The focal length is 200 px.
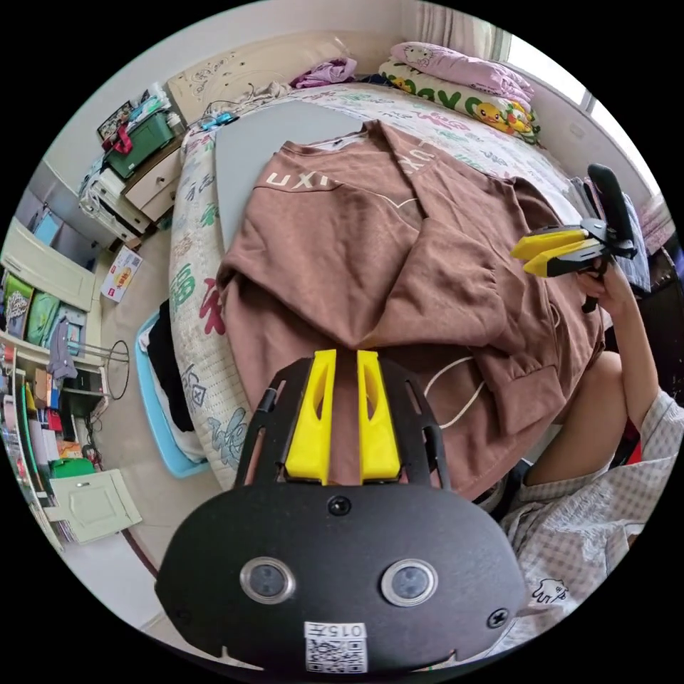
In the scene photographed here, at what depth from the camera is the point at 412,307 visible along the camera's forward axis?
0.210 meters

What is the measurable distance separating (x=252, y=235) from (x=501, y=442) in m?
0.455

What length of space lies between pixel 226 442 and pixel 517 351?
41.0 cm

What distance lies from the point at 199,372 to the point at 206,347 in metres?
0.042

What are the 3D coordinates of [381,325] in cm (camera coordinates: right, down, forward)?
(4.0, -2.4, 21.5)

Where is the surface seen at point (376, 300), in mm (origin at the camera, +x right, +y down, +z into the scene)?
(38, -57, 235)

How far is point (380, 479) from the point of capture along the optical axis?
2.38 inches

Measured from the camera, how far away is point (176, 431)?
439 mm

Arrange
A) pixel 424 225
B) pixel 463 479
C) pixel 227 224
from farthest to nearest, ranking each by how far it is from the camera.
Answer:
pixel 227 224 → pixel 424 225 → pixel 463 479

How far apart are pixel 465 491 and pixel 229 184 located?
0.747 meters

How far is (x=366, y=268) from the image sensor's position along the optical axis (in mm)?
245

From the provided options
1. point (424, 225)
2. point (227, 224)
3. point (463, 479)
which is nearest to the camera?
point (463, 479)

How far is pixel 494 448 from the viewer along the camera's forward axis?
192 millimetres

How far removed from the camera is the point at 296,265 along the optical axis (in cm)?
25.2

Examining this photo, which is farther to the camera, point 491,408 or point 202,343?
point 202,343

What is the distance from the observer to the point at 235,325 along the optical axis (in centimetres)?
23.8

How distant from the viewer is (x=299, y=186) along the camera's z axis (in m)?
0.296

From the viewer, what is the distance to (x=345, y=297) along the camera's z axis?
9.50 inches

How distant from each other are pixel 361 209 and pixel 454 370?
0.876ft

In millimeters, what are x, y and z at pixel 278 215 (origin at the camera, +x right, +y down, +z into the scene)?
(-106, -212, 270)

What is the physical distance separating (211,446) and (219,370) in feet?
0.377

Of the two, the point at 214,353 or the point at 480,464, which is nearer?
the point at 480,464

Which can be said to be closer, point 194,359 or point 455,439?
point 455,439
